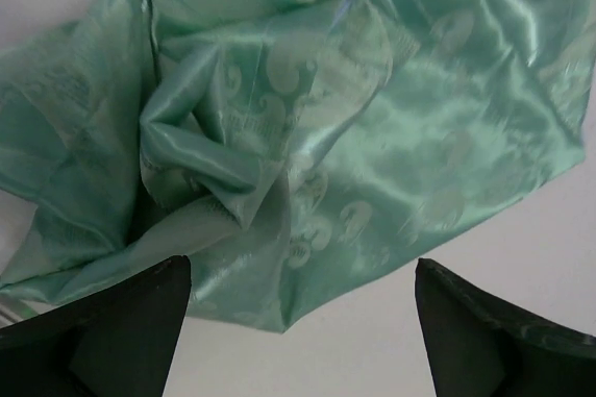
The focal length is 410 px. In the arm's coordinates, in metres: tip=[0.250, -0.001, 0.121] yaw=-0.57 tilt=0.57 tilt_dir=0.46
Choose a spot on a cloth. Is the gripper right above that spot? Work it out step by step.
Cloth: pixel (334, 123)
Spot straight below the gripper: (266, 207)
Offset right in the image ≈ 0.047 m
Offset up in the image ≈ 0.032 m
Image right, in the arm's axes = (cos(yaw), sin(yaw)) = (cos(-0.57), sin(-0.57)) = (0.842, -0.540)
Image up, in the arm's axes = (-sin(yaw), cos(yaw)) = (0.540, 0.842)
Move = offset right × image right + offset up × image up = 0.047 × (0.842, -0.540) + 0.032 × (0.540, 0.842) = (0.057, 0.002) m
Goal = tip + move = (0.250, -0.001) + (0.057, 0.002) = (0.307, 0.001) m
Distance to move = √(0.057² + 0.002²) = 0.057 m
Lined up (within 0.02 m)? 0.057 ≥ 0.02, so no
